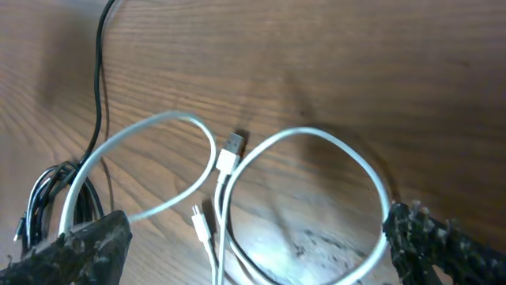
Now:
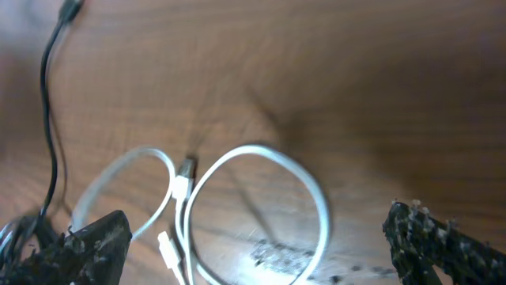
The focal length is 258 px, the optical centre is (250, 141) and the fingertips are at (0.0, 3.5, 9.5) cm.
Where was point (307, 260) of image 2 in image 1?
[357, 261]
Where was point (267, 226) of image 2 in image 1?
[315, 217]
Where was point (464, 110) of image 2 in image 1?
out of view
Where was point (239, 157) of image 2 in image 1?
[292, 139]
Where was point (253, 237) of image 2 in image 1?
[298, 226]
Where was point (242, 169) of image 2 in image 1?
[294, 152]
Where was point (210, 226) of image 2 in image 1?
[251, 205]
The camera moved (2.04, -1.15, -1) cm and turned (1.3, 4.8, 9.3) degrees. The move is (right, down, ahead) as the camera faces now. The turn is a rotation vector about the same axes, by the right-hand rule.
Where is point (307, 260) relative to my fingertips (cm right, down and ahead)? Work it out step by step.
Match in image 1: (357, 261)
Lens distortion: small
Corrected for the turn = (357, 261) rotated by (-1.3, -4.8, -9.3) degrees = (351, 247)
Disparity in x = 351 - 307 = 44 px
Pixels from centre = 351 - 250 = 101 px
Depth = (focal length * move right - pixels from centre * move ahead) / disparity = (258 * 2.04 - 101 * (-1)) / 44 = (526.32 - (-101)) / 44 = 627.32 / 44 = 14.3 cm
Right of the camera = (x - centre x) * depth / focal length = (307 - 250) * 14.3 / 258 = 3.2 cm
Down from the camera = (y - centre y) * depth / focal length = (260 - 141) * 14.3 / 258 = 6.6 cm
Offset = (right, down, depth) - fingertips = (3.2, 6.6, 14.3) - (0.0, 3.5, 9.5) = (3.2, 3.1, 4.8) cm
Between the fingers? no
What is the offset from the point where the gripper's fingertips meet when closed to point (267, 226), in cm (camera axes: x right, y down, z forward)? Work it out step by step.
Match in image 1: (315, 217)
Lens distortion: small
Corrected for the turn = (315, 217) rotated by (-1.3, -4.8, -9.3) degrees = (305, 212)
Disparity in x = 305 - 267 = 38 px
Pixels from centre = 305 - 250 = 55 px
Depth = (focal length * move right - pixels from centre * move ahead) / disparity = (258 * 2.04 - 55 * (-1)) / 38 = (526.32 - (-55)) / 38 = 581.32 / 38 = 15.3 cm
Right of the camera = (x - centre x) * depth / focal length = (267 - 250) * 15.3 / 258 = 1.0 cm
Down from the camera = (y - centre y) * depth / focal length = (226 - 141) * 15.3 / 258 = 5.0 cm
Offset = (right, down, depth) - fingertips = (1.0, 5.0, 15.3) - (0.0, 3.5, 9.5) = (1.0, 1.5, 5.8) cm
Between the fingers? no
